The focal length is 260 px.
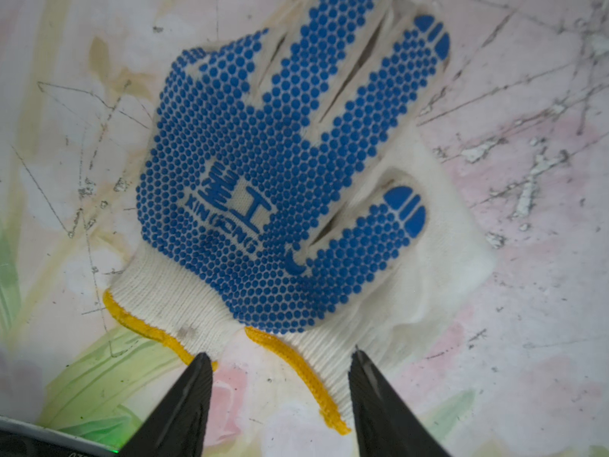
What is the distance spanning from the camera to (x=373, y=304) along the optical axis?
0.408 feet

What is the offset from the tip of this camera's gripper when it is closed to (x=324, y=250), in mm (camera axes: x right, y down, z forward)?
(17, -39, 20)

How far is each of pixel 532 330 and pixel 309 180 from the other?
153mm

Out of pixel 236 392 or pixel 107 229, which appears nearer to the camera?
pixel 107 229

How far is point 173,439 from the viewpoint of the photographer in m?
0.06

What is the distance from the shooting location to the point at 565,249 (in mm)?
150

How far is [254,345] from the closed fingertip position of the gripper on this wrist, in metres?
0.07

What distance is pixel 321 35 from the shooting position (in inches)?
3.98

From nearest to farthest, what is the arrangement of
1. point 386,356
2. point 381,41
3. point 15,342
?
1. point 381,41
2. point 386,356
3. point 15,342

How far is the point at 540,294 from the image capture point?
0.507ft

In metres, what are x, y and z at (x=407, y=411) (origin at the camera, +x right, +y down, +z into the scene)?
(0.027, 0.045, 0.071)

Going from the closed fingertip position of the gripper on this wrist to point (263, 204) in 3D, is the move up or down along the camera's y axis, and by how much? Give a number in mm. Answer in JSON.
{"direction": "up", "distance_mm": 59}

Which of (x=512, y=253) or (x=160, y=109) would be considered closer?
(x=160, y=109)

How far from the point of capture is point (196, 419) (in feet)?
0.26

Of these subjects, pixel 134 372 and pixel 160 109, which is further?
pixel 134 372

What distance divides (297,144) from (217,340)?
11.1 cm

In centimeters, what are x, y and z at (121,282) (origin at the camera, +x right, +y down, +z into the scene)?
(-10.3, 2.9, 13.6)

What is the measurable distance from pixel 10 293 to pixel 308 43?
21.5cm

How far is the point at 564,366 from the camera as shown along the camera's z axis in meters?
0.16

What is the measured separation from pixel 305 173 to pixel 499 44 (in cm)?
11.0

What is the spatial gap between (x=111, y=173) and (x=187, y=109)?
61 mm

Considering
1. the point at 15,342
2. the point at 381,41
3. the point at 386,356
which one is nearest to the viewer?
the point at 381,41

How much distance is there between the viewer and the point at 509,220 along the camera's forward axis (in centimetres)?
14.5

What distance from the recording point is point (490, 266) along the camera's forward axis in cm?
13.5

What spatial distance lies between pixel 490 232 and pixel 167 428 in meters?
0.16

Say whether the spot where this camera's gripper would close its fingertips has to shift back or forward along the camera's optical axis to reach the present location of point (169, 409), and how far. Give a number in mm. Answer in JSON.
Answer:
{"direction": "back", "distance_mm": 30}

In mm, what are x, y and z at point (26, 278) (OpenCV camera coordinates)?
(-169, 29, 140)
